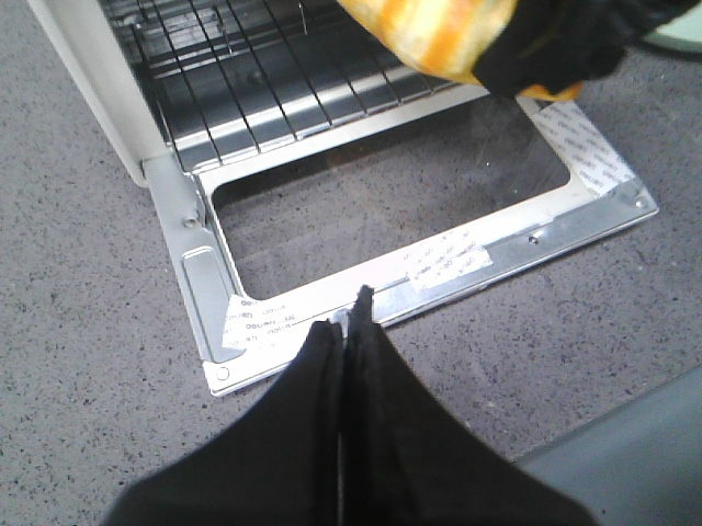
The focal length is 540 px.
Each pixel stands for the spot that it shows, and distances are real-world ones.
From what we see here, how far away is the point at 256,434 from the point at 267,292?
274mm

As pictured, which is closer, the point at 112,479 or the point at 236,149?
the point at 112,479

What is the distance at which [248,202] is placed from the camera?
38.0cm

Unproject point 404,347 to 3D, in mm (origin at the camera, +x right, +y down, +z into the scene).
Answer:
(31, 66, 324)

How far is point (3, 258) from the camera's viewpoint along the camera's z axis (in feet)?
1.179

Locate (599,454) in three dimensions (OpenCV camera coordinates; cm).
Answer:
(13.3, 11.6, 29.2)

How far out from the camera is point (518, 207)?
334mm

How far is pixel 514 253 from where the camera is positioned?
0.316m

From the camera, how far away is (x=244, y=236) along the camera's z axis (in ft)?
1.198

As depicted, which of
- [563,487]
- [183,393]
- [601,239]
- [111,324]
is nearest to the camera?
[563,487]

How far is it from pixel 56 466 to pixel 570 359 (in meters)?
0.294

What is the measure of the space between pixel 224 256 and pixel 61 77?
25.6cm

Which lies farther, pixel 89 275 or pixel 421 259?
pixel 89 275

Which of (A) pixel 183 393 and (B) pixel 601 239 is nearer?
(A) pixel 183 393

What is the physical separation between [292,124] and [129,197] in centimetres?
12.9

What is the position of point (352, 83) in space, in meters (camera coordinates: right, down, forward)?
(0.000, -0.108, 0.377)

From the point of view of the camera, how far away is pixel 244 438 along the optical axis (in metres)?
0.071

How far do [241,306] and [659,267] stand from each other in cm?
26.4

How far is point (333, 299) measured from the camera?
302 millimetres

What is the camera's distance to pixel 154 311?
0.338 metres

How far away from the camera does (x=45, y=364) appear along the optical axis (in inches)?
12.66

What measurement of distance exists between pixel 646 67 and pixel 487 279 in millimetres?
267

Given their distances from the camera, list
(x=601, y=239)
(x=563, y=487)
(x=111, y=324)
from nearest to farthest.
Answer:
(x=563, y=487) → (x=111, y=324) → (x=601, y=239)
